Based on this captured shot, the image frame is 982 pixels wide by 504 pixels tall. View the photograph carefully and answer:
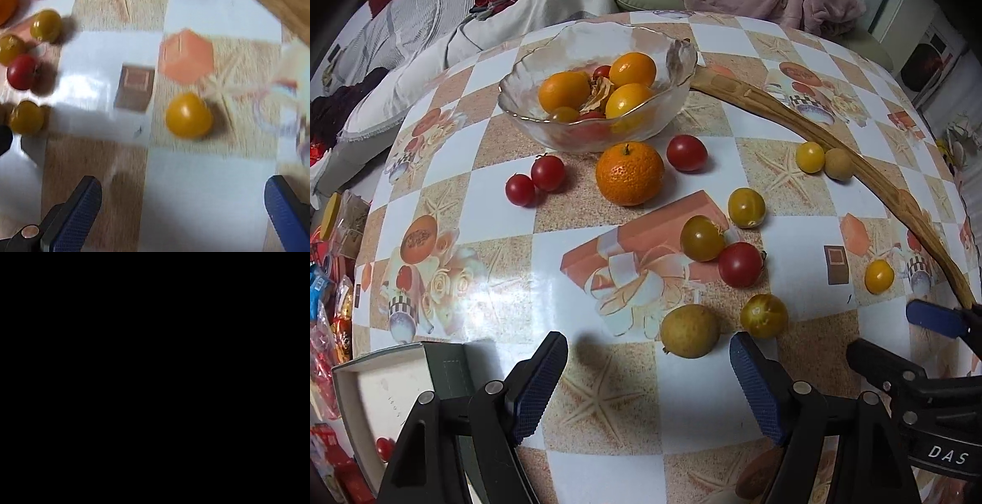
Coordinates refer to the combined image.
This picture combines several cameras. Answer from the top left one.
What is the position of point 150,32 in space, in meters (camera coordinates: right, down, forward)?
(-0.003, -0.053, 0.138)

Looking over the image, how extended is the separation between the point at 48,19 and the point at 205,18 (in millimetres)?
95

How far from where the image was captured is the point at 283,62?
0.392 ft

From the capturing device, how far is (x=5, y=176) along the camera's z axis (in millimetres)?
154

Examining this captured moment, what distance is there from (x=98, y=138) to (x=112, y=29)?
0.213ft

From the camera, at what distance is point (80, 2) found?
0.498ft

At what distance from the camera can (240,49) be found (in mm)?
125

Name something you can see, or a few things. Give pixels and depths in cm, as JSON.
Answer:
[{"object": "yellow tomato", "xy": [189, 115], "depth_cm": 11.3}, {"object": "long curved wooden stick", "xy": [292, 5], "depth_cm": 11.2}]

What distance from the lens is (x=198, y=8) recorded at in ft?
0.43

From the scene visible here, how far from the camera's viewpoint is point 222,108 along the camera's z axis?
12.5 centimetres

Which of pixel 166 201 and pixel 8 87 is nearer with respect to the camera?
pixel 166 201

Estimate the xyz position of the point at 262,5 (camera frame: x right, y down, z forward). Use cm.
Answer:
(6.0, -6.9, 12.4)

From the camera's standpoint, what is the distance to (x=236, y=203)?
0.393 ft

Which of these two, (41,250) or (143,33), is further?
(143,33)

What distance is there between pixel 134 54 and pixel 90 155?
0.06 metres

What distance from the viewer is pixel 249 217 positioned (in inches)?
4.62

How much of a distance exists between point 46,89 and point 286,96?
0.14 m

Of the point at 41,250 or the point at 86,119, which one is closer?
the point at 41,250
